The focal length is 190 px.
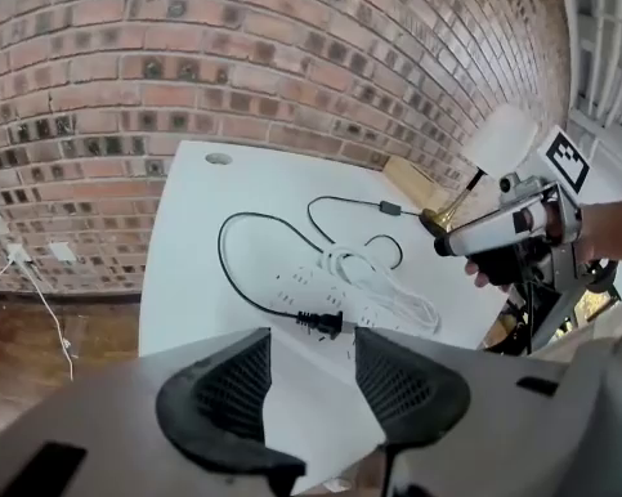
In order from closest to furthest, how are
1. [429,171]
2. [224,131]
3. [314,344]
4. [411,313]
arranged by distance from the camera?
[314,344], [411,313], [224,131], [429,171]

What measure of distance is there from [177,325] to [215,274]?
69 millimetres

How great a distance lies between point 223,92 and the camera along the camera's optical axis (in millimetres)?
338

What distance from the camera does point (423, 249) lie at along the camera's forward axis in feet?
1.357

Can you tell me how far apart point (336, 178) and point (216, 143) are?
0.324 metres

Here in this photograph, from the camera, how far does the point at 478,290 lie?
0.393 m

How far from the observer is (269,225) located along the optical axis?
293 millimetres

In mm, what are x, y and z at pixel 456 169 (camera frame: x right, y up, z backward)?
(818, 436, -888)

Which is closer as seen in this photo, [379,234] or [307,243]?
[307,243]

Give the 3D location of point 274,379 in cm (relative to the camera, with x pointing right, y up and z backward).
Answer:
(-3.3, -12.2, -16.1)

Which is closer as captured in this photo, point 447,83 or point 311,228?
point 311,228

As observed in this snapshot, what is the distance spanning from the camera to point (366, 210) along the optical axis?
43.7cm

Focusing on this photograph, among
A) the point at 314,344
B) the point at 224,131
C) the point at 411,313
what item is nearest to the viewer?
the point at 314,344

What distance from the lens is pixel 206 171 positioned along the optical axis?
32.9 centimetres

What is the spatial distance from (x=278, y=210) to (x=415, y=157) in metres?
0.708

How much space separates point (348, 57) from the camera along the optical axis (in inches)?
13.98

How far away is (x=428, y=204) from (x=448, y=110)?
17.31 inches

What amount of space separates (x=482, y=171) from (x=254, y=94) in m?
0.578

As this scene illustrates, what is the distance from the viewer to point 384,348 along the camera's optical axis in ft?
0.243

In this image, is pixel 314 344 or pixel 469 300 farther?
pixel 469 300

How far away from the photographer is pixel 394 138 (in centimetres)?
60.6

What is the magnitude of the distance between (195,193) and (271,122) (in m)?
0.295

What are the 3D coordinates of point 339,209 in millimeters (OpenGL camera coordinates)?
(59, 82, -397)
